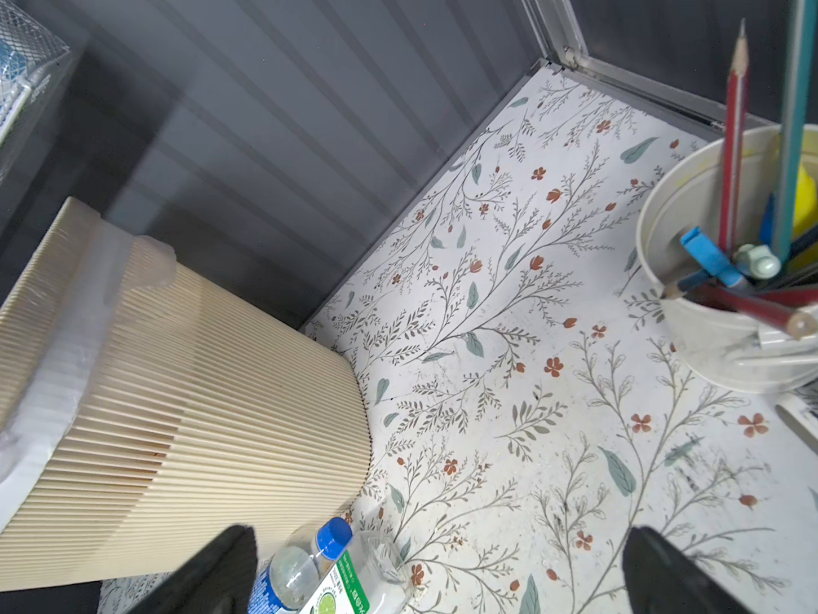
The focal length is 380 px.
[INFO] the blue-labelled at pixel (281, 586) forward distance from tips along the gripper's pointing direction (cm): 15.6
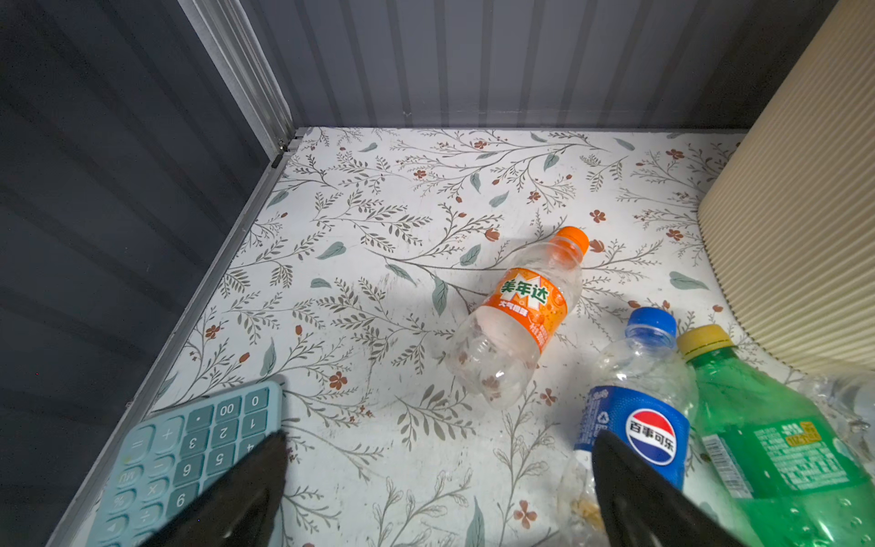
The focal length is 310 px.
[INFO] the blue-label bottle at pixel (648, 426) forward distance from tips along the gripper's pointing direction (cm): 5.6
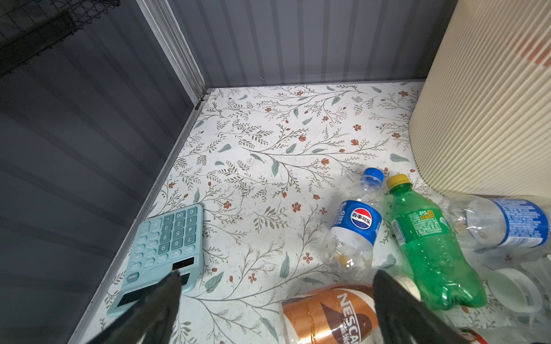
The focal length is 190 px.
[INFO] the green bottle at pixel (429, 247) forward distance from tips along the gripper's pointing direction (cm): 10.1
